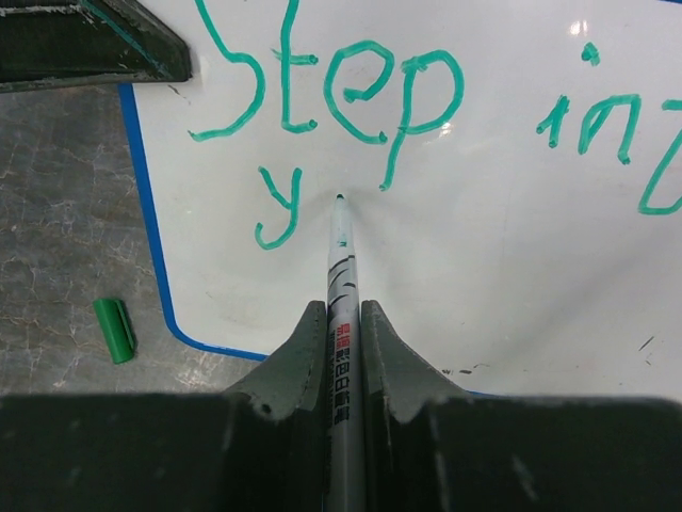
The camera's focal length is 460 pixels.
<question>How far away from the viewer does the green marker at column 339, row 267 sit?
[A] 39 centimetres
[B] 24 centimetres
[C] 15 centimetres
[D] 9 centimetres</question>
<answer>[C]</answer>
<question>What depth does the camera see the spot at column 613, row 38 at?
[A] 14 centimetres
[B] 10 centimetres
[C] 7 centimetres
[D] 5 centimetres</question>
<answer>[A]</answer>
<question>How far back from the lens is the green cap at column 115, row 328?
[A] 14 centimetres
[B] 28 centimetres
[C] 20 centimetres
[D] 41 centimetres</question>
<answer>[B]</answer>
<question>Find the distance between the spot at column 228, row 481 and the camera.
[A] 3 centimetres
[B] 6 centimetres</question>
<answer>[A]</answer>
